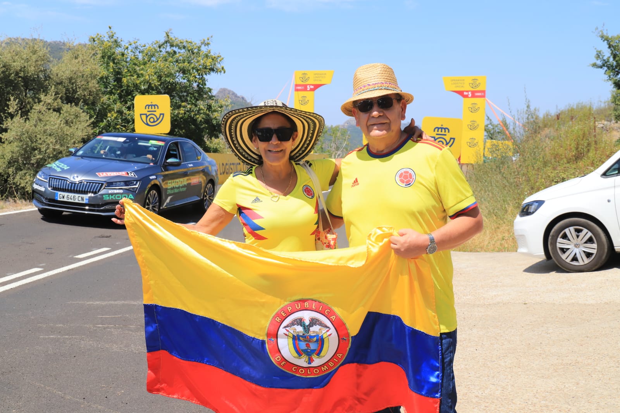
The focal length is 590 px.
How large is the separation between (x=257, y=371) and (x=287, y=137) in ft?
4.11

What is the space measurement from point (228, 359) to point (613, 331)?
4066mm

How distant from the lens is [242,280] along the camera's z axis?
2943 millimetres

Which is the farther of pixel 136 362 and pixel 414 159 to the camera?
pixel 136 362

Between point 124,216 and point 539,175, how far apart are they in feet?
39.5

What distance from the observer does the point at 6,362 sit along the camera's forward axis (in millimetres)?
4676

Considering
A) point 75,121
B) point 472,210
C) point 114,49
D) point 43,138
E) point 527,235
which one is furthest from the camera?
point 114,49

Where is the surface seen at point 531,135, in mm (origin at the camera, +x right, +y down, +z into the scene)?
(5527, -1784, 14828)

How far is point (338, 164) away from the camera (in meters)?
3.37

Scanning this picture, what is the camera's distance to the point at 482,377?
181 inches

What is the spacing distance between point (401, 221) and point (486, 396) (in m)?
2.11

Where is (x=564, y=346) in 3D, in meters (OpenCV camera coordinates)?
(2.22, 1.23, 5.18)

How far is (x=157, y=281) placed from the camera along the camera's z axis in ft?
10.4

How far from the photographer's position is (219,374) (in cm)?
304

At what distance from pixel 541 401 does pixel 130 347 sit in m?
3.33

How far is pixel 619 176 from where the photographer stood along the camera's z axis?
25.9ft

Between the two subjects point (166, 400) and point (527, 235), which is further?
point (527, 235)

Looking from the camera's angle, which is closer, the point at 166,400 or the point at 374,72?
the point at 374,72

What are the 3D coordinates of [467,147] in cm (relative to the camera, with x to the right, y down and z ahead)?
(573, -214, 2166)

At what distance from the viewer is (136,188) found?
38.3 ft

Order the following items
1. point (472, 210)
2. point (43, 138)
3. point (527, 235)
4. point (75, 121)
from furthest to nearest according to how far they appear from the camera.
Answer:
point (75, 121)
point (43, 138)
point (527, 235)
point (472, 210)

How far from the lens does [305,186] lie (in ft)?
10.6

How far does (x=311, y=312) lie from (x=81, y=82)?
2484 centimetres
